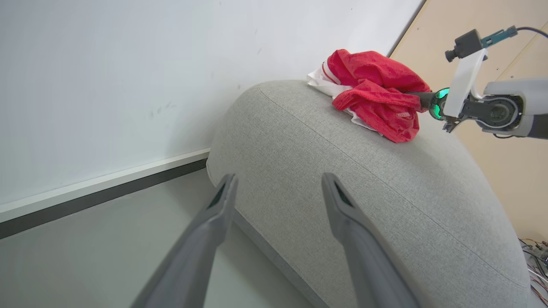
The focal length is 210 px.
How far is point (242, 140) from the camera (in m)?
0.370
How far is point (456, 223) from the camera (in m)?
0.262
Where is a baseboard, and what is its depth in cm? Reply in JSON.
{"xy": [71, 193], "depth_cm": 34.8}
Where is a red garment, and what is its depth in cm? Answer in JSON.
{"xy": [379, 77], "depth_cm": 33.1}
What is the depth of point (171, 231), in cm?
44.2
